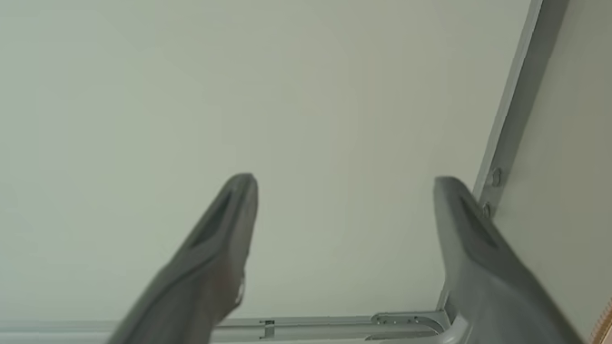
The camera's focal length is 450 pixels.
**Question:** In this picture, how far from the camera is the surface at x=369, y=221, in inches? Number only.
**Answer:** 35.7

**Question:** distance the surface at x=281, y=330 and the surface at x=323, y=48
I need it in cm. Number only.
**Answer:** 63.2

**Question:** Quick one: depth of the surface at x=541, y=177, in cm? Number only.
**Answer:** 78.3

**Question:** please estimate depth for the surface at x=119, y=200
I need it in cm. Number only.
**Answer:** 84.3

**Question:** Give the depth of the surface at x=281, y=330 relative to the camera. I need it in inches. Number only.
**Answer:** 39.7

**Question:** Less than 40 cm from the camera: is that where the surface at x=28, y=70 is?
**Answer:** no

